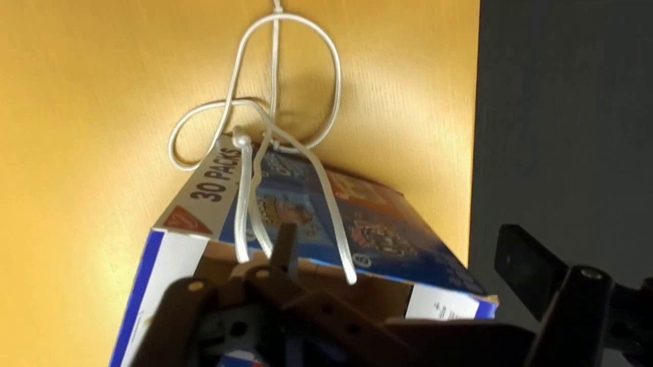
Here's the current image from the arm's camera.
As seen in the photo, which lies farther from the camera: pixel (625, 140) or pixel (52, 34)? -> Pixel (625, 140)
Which sits further from the lens, pixel (286, 299) or pixel (232, 153)? -> Pixel (232, 153)
Using depth, how far is pixel (286, 299) from pixel (625, 140)? -> Approximately 1.73 m
